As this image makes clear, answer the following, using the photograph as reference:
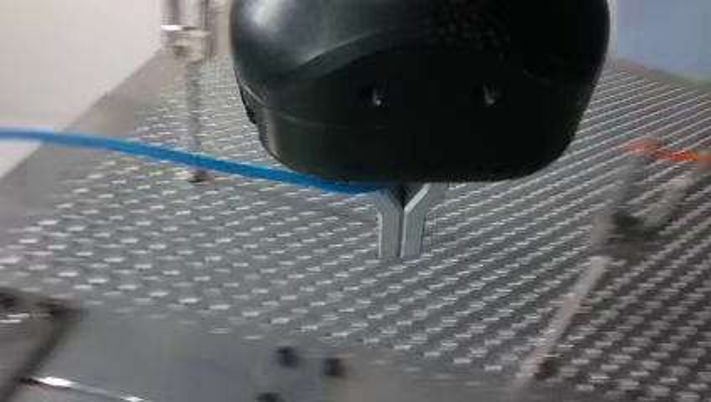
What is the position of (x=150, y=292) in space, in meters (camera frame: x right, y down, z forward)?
(-0.137, 0.049, 0.331)

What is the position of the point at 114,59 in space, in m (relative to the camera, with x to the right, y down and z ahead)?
(-0.696, -0.445, 1.446)

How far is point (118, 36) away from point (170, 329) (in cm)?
134.4

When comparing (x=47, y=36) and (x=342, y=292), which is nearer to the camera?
(x=342, y=292)

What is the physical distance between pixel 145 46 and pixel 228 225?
1.229 m

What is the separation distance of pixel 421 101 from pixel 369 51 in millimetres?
12

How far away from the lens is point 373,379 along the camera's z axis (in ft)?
1.010

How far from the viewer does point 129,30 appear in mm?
1386

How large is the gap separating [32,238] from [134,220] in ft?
0.213

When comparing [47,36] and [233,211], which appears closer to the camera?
[233,211]

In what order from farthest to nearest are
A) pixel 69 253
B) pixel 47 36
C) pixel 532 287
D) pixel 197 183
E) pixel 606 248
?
pixel 47 36 > pixel 197 183 > pixel 532 287 > pixel 69 253 > pixel 606 248

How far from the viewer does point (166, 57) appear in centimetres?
59.0

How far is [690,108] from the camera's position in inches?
27.62

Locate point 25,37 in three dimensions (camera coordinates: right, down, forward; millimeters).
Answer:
(-954, -511, 1449)

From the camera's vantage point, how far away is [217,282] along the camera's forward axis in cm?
34.6

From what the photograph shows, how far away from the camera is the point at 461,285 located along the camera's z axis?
0.378 metres

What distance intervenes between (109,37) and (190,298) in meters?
1.342

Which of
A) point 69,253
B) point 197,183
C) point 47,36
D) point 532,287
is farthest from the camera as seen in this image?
point 47,36

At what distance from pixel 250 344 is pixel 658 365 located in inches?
10.77

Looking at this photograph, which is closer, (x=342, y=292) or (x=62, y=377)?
(x=62, y=377)

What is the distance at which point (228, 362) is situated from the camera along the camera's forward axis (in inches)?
11.86

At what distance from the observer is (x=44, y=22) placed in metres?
1.411

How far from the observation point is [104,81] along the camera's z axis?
4.910ft
